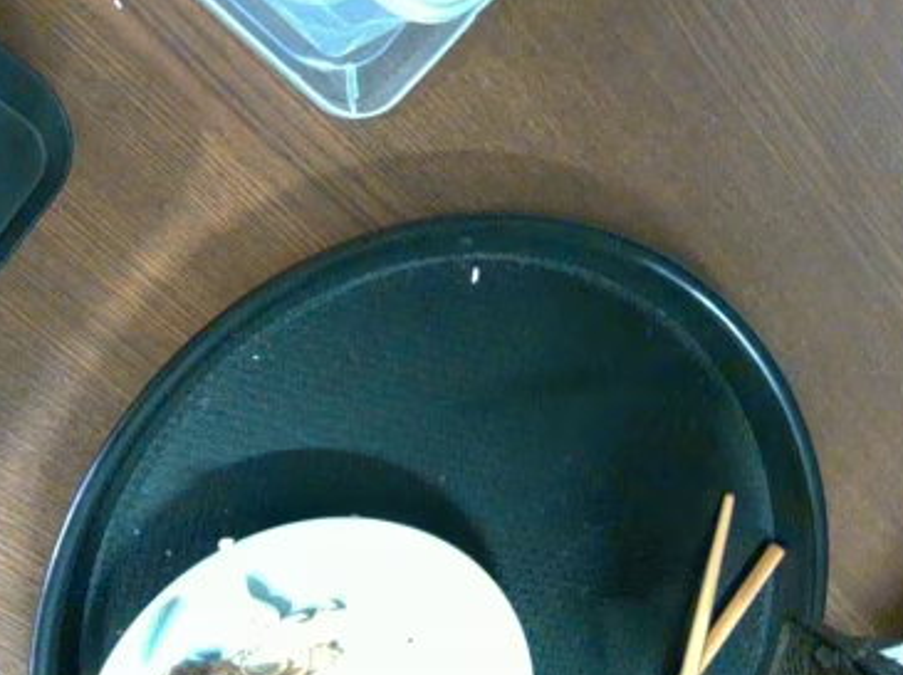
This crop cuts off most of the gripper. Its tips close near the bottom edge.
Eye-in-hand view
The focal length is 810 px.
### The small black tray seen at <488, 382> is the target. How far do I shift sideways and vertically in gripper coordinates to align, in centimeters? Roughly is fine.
It's 4 cm right and 8 cm down.

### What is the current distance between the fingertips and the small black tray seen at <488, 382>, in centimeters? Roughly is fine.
Distance is 25 cm.

